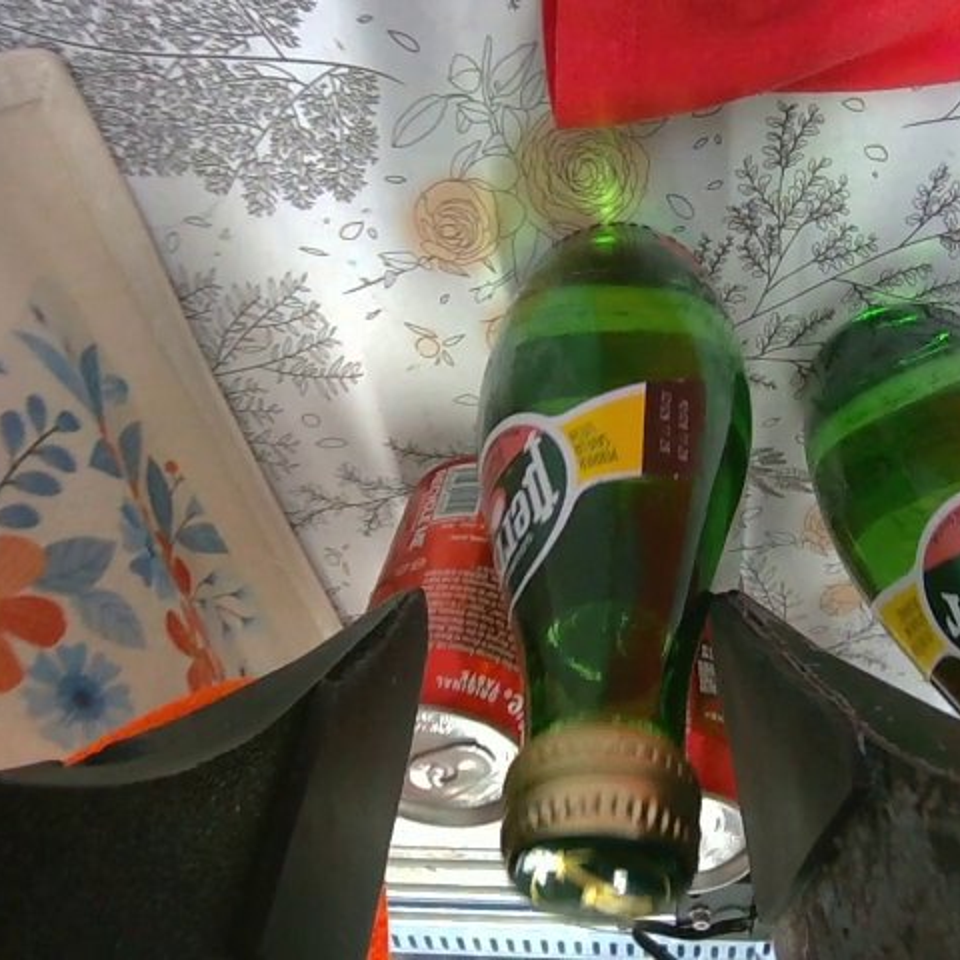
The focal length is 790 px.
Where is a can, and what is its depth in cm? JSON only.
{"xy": [469, 731], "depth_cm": 20.3}
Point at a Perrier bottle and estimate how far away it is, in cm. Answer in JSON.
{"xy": [615, 401], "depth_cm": 15.3}
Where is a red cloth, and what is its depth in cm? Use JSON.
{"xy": [629, 61], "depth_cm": 19.8}
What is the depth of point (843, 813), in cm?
7.2
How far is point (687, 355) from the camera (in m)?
0.166
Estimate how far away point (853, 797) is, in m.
0.070
